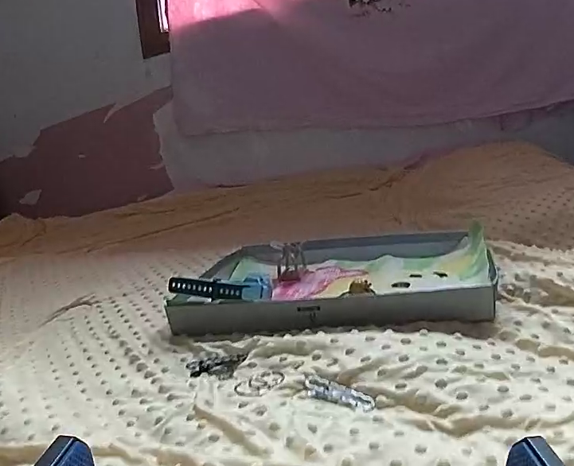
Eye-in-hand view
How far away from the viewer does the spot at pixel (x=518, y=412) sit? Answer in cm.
~28.1 cm
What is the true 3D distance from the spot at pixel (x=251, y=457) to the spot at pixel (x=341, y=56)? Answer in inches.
~49.8 in
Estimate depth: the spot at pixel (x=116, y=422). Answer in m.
~0.370 m
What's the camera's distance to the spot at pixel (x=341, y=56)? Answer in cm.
~135.4 cm
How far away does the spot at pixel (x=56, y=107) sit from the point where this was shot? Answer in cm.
~164.1 cm
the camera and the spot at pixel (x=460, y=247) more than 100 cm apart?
no
